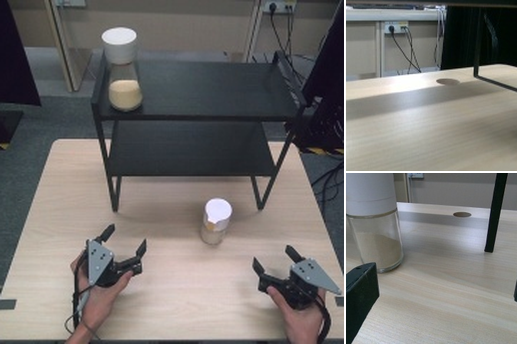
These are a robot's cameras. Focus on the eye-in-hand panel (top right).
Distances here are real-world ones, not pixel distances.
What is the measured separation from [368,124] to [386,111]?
0.06 meters

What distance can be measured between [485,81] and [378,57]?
1.02 metres

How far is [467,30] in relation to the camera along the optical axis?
138.3 cm

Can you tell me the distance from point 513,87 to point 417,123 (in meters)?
0.31

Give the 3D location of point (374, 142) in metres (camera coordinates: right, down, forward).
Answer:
(-0.076, 0.075, 0.313)

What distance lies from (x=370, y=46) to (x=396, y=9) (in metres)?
0.30

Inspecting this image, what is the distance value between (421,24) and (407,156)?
1.48 m

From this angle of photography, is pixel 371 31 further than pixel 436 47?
No

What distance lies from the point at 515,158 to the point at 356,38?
1.31m

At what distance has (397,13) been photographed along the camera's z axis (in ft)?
5.07

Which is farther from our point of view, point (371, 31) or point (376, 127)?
point (371, 31)

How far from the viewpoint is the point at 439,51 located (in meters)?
1.84

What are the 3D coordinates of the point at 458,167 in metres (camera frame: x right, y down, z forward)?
(0.029, 0.092, 0.276)

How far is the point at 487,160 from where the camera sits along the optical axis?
293mm

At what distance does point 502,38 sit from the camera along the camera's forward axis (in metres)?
1.29

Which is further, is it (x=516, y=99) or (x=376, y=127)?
(x=516, y=99)

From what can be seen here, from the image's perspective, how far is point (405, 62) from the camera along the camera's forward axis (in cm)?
171.0

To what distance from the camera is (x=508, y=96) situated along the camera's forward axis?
0.55 meters

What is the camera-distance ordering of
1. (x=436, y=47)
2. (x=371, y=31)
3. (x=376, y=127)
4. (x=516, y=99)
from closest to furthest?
(x=376, y=127)
(x=516, y=99)
(x=371, y=31)
(x=436, y=47)

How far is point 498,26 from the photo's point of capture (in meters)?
1.31

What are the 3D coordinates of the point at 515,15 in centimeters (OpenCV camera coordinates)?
(38.8, -32.7, 123.8)

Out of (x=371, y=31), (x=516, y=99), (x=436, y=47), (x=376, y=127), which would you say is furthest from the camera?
(x=436, y=47)

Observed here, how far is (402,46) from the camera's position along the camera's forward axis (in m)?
1.66
